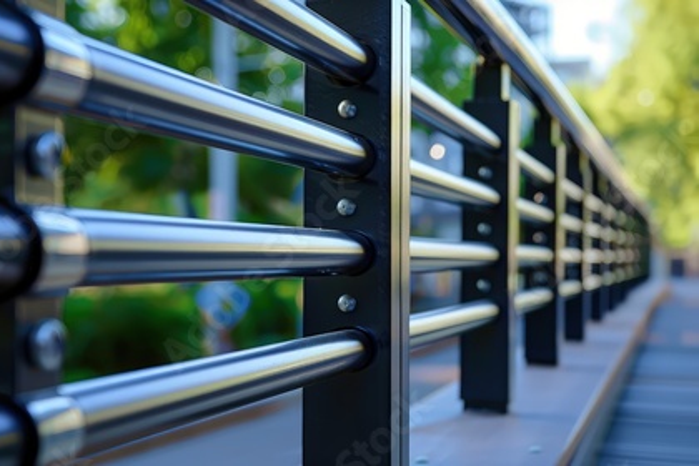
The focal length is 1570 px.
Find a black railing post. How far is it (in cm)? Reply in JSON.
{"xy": [500, 235], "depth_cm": 369.3}
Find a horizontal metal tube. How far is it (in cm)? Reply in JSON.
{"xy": [205, 386], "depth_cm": 191.9}
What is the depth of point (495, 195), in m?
3.657
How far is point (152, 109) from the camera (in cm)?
183.8
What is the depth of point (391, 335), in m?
2.446
